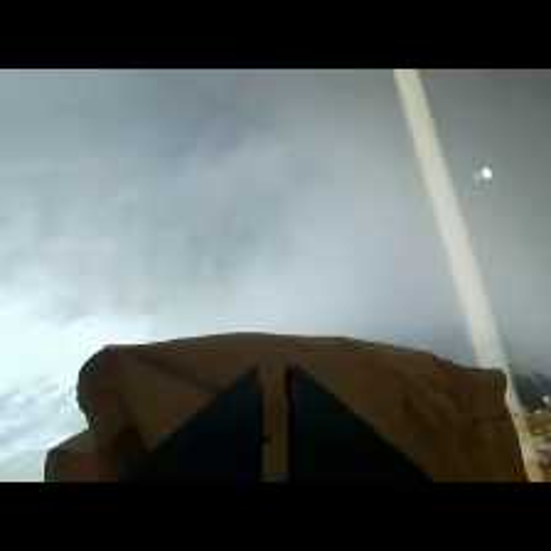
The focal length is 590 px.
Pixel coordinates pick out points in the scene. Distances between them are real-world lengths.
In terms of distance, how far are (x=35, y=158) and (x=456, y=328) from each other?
0.420 meters

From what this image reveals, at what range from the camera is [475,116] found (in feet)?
2.301

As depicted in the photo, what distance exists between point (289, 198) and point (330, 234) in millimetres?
54

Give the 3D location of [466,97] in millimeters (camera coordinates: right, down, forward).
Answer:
(251, -226, 708)

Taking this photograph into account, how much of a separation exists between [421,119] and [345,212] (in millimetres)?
173

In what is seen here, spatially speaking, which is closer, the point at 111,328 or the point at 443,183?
the point at 111,328

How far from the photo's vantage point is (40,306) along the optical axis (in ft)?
1.503

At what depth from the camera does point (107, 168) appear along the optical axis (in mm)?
517

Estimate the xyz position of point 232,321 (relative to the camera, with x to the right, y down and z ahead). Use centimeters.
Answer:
(-2.1, 3.1, 50.7)

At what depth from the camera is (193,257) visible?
1.690 ft

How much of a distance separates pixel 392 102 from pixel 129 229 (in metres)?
0.345

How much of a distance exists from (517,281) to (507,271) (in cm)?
1.5

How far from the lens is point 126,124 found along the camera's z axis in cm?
53.8

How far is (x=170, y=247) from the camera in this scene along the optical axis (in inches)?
20.14

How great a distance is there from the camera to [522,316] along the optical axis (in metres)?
0.616

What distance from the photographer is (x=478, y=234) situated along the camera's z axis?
0.635 meters

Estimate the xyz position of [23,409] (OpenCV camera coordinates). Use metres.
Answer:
(-0.169, 0.090, 0.428)

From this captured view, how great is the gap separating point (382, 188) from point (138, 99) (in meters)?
0.259

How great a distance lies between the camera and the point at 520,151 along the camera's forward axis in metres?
0.704
